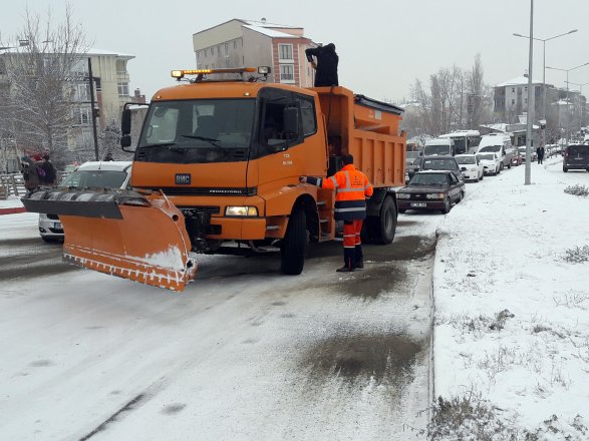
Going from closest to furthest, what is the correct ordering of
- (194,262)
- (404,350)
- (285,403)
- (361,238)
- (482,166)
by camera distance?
(285,403) → (404,350) → (194,262) → (361,238) → (482,166)

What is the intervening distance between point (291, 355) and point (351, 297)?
229 centimetres

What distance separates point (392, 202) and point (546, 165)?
41294 millimetres

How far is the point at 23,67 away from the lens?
30.2m

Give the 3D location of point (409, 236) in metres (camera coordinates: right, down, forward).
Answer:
(2.66, 0.36, 13.38)

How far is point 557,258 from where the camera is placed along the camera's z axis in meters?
8.49

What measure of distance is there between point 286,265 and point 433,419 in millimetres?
5331

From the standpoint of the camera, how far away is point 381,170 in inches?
481

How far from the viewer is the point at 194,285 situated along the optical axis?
861 centimetres

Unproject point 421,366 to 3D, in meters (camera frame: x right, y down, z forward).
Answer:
(1.12, 1.29, 5.09)

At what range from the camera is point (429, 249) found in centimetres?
1149

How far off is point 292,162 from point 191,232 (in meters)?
1.86

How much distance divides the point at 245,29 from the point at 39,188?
73413 millimetres

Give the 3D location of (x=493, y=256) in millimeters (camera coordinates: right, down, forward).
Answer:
(3180, 570, 9169)

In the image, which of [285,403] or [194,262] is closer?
[285,403]

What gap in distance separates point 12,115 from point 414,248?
91.9ft

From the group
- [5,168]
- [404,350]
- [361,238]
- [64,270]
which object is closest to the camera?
[404,350]

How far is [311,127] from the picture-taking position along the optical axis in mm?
9199

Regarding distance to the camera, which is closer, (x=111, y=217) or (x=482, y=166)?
(x=111, y=217)

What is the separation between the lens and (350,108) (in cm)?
1035

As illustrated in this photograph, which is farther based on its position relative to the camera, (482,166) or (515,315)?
(482,166)

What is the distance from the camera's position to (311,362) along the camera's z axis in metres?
5.30

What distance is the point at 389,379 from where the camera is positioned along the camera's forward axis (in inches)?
191
